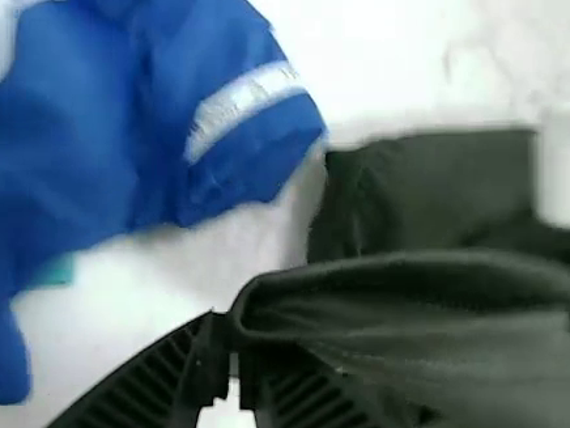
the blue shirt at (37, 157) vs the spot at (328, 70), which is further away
The spot at (328, 70) is the more distant one.
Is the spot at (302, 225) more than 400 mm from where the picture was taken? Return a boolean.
False
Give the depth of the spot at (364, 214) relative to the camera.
213 mm or so.
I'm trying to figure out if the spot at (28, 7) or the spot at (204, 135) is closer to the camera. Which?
That would be the spot at (28, 7).
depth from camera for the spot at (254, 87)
Maybe 220 mm.
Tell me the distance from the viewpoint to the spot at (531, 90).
About 233 mm.
